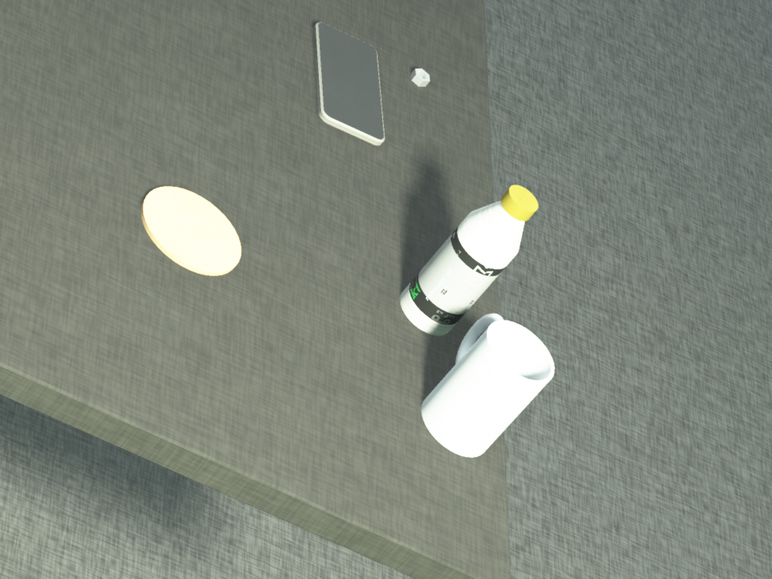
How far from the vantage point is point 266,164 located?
2.708 m

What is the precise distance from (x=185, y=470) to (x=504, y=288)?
167.2 centimetres

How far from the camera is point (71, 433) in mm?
3365

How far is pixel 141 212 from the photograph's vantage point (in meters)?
2.557

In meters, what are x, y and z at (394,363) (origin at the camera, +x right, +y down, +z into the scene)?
(0.007, 0.064, 2.618)

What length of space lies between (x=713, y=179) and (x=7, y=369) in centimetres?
236.2

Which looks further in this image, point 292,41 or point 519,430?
point 519,430

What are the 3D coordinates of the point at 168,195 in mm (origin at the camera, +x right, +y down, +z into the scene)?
(-184, -79, 2588)

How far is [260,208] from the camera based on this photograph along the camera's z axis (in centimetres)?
265.9

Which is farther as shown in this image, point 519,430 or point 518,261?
point 518,261

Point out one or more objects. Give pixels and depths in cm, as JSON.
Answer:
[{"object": "nut", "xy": [420, 77], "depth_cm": 293.6}, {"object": "mug", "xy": [487, 385], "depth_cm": 253.7}]

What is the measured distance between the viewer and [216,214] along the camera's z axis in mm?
2609

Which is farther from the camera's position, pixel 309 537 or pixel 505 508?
pixel 309 537

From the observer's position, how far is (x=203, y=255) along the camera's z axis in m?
2.561

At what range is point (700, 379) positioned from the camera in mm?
4163

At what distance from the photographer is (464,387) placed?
2551 millimetres

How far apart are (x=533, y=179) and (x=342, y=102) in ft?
4.780

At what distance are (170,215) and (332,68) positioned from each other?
346 millimetres
